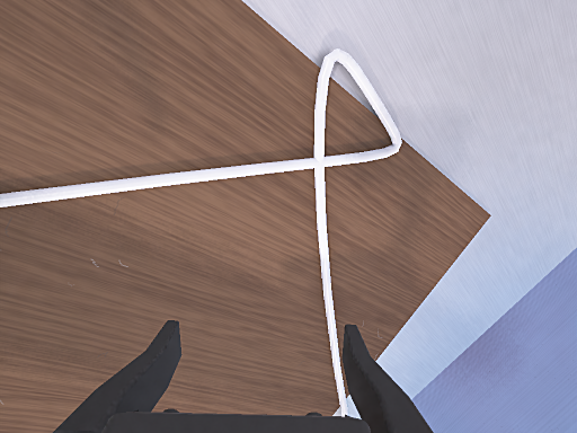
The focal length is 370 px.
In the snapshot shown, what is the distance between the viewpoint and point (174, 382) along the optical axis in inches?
9.47

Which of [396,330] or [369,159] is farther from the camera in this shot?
[396,330]

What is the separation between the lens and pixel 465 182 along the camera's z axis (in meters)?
0.263

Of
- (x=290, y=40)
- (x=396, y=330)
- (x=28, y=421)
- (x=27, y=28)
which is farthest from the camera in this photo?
(x=396, y=330)

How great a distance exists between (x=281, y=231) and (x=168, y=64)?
0.354 ft

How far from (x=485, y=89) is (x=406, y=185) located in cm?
7.8

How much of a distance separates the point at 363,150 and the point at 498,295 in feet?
0.738

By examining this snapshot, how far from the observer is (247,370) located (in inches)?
10.23

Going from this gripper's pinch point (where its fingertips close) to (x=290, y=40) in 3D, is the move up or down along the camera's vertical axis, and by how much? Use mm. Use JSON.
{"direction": "up", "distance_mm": 138}

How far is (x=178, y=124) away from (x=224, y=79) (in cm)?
3.1

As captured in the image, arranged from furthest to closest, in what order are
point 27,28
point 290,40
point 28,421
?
point 28,421
point 290,40
point 27,28

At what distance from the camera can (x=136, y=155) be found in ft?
0.569

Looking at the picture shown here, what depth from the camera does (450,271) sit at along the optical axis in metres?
0.299

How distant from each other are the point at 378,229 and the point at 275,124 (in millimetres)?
105

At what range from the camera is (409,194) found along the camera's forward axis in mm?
245

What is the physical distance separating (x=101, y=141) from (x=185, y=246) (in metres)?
0.068

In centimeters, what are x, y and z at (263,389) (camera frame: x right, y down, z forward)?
(-1.9, 13.0, 27.4)

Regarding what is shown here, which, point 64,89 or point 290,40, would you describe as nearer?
point 64,89

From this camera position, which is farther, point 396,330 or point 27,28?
point 396,330

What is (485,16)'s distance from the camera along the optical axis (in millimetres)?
212

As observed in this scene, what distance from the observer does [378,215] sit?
243 mm

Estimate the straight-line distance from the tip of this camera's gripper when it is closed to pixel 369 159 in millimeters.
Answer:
121

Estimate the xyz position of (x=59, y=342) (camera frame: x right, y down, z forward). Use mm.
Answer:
(-125, 69, 199)

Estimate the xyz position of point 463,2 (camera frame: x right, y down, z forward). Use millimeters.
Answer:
(98, -119, 204)

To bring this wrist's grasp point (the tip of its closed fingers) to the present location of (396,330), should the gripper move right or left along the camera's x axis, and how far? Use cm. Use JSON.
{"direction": "right", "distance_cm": 10.0}

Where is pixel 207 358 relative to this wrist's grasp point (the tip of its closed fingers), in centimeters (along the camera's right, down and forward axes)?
(-4.2, 4.3, 9.2)

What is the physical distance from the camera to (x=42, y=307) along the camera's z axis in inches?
7.40
